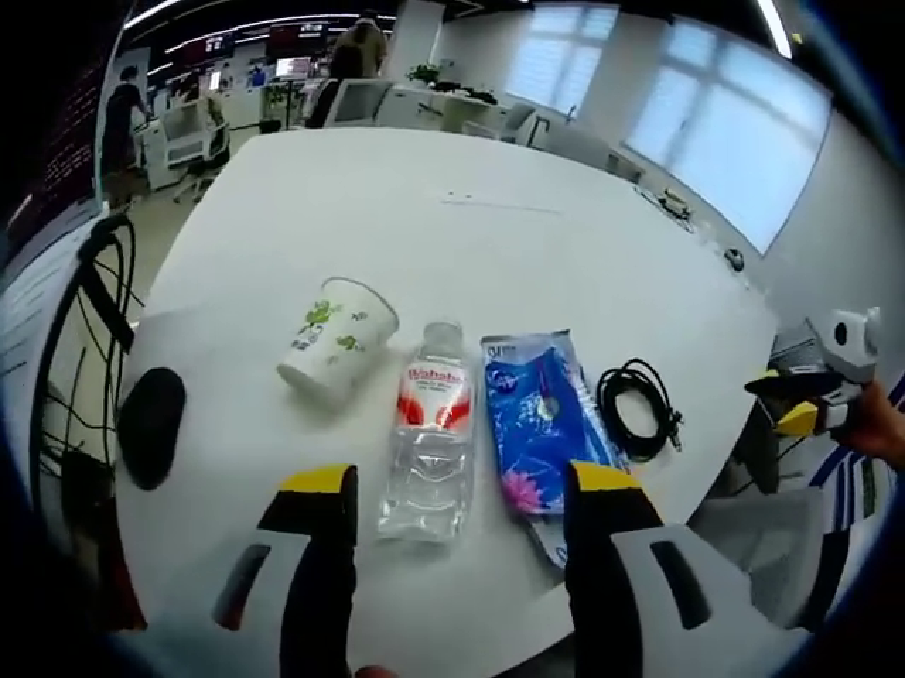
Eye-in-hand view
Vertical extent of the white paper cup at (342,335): 6cm.
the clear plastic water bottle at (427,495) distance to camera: 16cm.
